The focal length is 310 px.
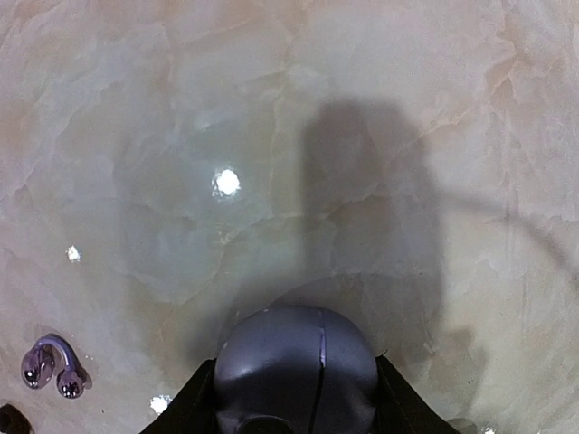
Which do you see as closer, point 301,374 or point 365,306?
point 301,374

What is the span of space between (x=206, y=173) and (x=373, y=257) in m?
0.06

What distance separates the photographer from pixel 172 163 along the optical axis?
0.09m

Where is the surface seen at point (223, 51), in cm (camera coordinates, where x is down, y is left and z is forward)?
(-5.1, 2.1, 8.6)

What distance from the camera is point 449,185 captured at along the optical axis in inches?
3.58

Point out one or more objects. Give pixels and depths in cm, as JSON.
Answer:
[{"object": "silvery earbud", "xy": [49, 367], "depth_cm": 9.6}, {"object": "dark grey pebble-like charging case", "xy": [296, 370], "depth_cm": 6.7}]

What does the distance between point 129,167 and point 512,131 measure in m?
0.13

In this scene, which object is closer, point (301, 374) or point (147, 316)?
point (301, 374)

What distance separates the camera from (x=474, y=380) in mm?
99

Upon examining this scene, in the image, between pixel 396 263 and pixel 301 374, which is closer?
pixel 301 374

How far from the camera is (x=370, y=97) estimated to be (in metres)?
0.09

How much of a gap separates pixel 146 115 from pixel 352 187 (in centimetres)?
6.9

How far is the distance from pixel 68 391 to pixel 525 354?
0.20 metres

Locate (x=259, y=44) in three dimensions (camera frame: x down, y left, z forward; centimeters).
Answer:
(-5.3, 1.0, 8.6)

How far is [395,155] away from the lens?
0.295 feet

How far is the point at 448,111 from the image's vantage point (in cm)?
8.8

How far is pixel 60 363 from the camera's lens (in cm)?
9.8

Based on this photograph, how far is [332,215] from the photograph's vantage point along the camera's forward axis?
0.302ft
